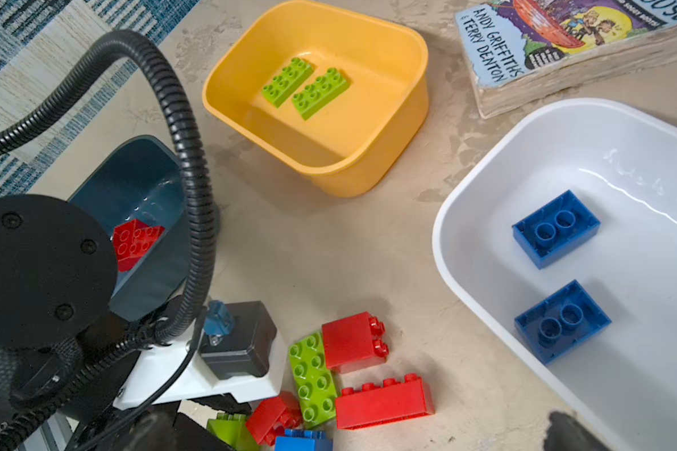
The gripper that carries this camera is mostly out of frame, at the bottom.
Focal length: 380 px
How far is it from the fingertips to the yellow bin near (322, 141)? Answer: It's 36.8 cm.
